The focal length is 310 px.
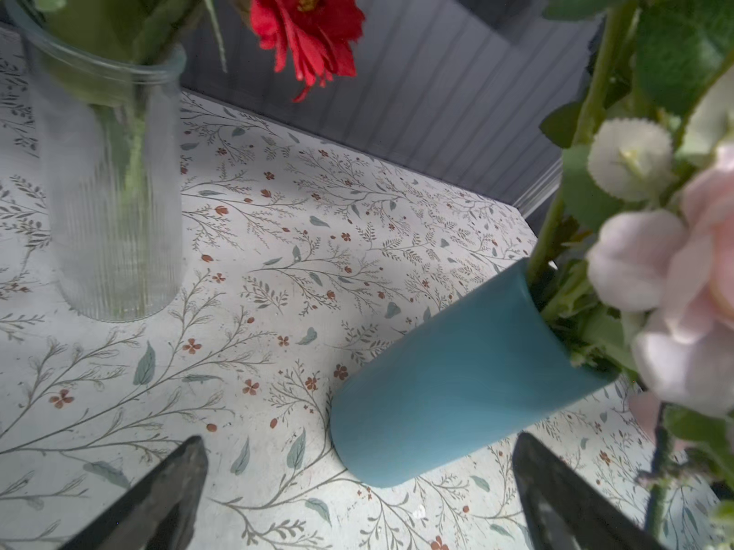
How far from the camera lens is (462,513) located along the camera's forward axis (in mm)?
305

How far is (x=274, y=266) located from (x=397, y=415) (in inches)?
8.86

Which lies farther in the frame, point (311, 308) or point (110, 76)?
point (311, 308)

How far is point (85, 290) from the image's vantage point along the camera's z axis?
22.5cm

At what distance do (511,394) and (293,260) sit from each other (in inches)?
11.38

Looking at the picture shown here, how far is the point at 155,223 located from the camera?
216 mm

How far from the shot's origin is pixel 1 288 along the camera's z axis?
22.7 centimetres

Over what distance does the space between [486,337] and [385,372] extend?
0.089 meters

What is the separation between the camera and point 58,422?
202 mm

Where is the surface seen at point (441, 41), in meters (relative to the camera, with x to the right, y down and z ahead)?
(0.132, -0.390, 0.553)

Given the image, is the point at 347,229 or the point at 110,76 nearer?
the point at 110,76

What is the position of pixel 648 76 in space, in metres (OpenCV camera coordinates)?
(0.087, -0.058, 0.098)

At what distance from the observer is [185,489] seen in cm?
8.3

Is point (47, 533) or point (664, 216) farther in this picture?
point (47, 533)

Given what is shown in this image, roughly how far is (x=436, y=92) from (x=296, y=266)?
0.468m

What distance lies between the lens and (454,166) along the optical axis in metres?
0.780

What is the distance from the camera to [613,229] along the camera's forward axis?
0.305 ft

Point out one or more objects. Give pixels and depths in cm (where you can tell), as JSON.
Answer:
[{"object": "green stem", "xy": [552, 228], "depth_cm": 16.0}, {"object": "ribbed glass vase", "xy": [112, 214]}, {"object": "blue vase", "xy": [451, 376], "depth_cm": 18.1}, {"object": "red flower", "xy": [308, 33], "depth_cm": 12.9}]
